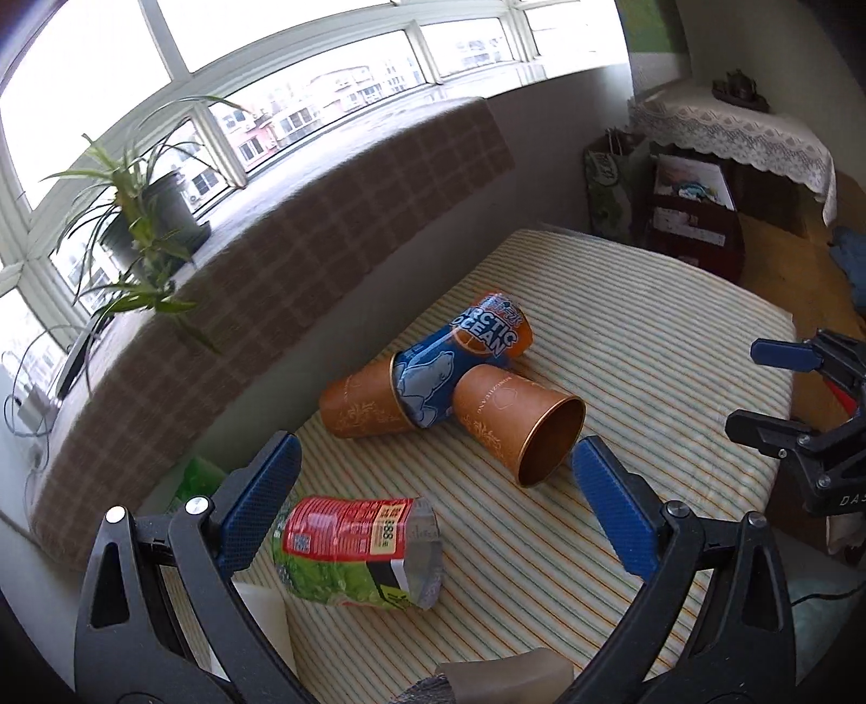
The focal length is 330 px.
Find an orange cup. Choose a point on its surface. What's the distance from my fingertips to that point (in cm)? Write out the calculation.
Where the fingertips would meet: at (433, 431), depth ≈ 13.1 cm
Orange cup: at (527, 424), depth ≈ 18.9 cm
Forward = object depth - fingertip depth = 18.9 - 13.1 = 5.8 cm
Right of the fingertips ≈ 5.6 cm
Down from the fingertips ≈ 1.2 cm
Straight-line distance = sqrt(forward^2 + right^2 + down^2) = sqrt(5.8^2 + 5.6^2 + 1.2^2) = 8.2 cm
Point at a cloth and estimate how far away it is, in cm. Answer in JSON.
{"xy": [660, 118], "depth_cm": 64.0}
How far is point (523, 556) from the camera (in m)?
0.190
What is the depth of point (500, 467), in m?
0.243
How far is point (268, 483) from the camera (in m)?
0.081
